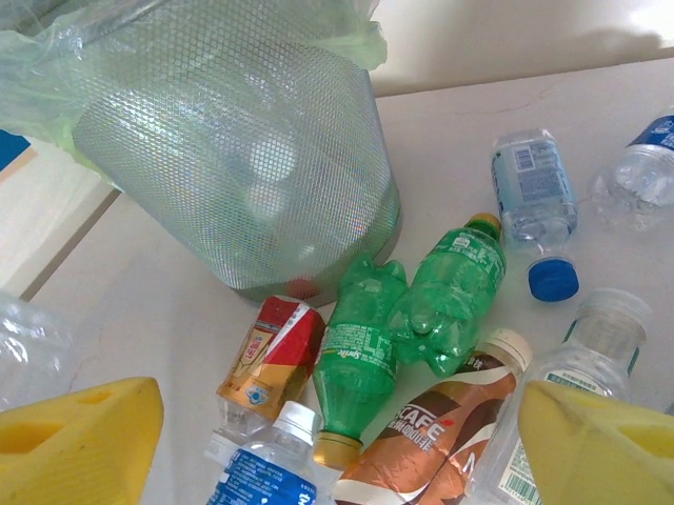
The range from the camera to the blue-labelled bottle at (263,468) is 256 millimetres.
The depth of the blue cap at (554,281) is 296 millimetres.
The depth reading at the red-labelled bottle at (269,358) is 313 millimetres.
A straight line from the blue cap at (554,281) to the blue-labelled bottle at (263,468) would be 236 millimetres long.
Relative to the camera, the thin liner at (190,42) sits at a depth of 202 millimetres.
